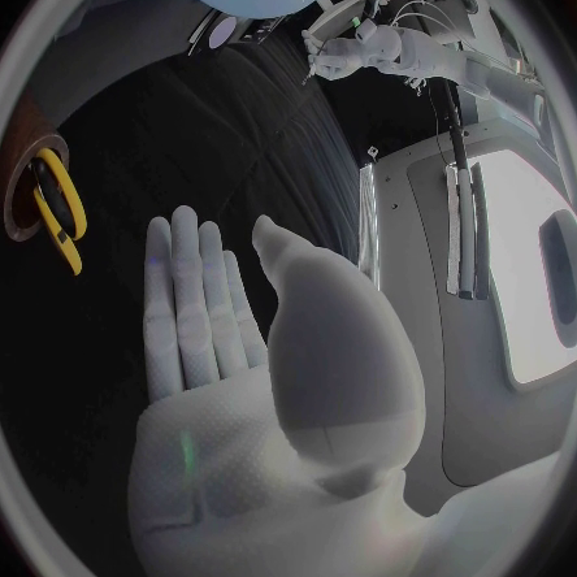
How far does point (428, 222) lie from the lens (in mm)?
1392

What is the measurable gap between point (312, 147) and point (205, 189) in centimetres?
107.0

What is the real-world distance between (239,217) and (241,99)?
58.1 centimetres

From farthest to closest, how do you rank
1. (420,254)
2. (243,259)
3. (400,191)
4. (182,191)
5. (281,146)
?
1. (400,191)
2. (420,254)
3. (281,146)
4. (243,259)
5. (182,191)

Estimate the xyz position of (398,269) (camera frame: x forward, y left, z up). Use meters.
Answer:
(1.465, -1.041, 0.138)

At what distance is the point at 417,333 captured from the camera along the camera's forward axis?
1.149m

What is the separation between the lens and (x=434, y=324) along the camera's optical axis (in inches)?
42.36

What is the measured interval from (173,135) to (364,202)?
2239 millimetres

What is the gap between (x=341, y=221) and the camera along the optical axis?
1.552 meters

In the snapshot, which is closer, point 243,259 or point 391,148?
point 243,259

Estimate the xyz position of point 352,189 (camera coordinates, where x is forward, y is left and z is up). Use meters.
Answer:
(1.982, -0.820, 0.999)

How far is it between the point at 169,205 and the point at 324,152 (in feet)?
4.776

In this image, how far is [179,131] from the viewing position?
0.472m

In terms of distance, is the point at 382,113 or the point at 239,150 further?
the point at 382,113

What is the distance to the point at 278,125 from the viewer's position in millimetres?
934

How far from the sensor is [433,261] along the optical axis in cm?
124.3

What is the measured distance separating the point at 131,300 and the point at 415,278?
1.834 m

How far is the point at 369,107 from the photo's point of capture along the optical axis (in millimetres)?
1773

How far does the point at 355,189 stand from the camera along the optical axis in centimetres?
209.0

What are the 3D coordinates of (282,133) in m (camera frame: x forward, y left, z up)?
(0.959, 0.031, 0.807)

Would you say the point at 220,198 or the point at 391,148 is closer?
the point at 220,198

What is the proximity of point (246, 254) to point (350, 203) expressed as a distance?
1570mm

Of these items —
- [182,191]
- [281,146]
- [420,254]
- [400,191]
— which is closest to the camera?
[182,191]
